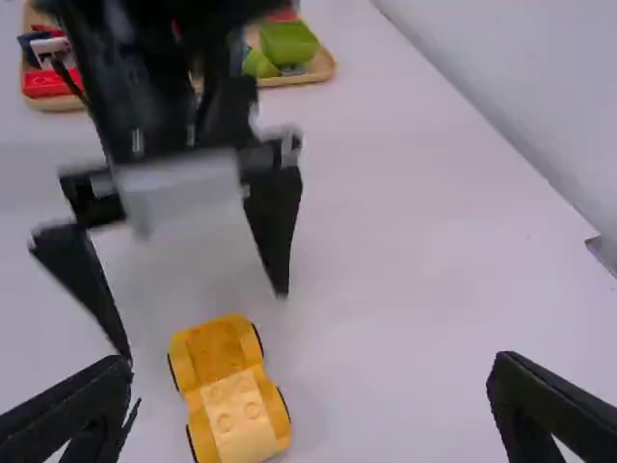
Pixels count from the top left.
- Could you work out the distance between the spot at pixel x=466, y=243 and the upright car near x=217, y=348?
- ~25.3 cm
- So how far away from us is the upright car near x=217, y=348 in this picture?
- ~24.9 cm
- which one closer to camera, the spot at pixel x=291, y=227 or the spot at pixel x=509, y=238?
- the spot at pixel x=291, y=227
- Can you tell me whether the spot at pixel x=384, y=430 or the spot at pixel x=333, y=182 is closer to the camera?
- the spot at pixel x=384, y=430
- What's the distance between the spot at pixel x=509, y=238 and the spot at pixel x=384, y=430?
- ~23.4 cm
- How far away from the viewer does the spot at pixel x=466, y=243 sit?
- ~36.8 cm
